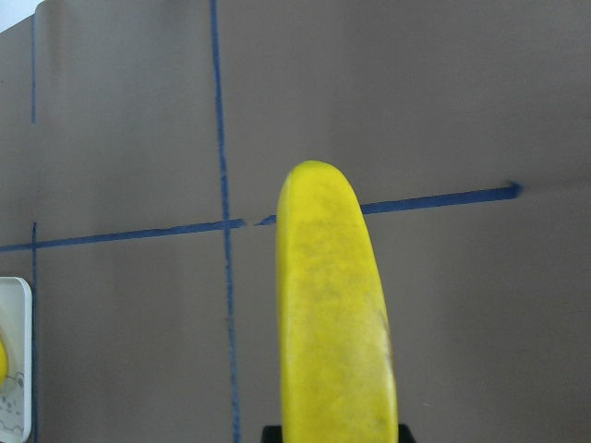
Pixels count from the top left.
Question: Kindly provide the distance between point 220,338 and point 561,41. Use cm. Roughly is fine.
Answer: about 44 centimeters

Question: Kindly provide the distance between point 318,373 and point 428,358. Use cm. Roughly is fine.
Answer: about 30 centimeters

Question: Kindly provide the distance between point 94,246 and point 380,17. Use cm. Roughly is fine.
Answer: about 49 centimeters

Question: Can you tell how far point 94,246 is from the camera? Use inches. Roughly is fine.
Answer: about 24 inches

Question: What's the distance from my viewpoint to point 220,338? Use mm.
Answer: about 497 millimeters

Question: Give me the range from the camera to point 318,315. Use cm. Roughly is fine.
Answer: about 12 centimeters

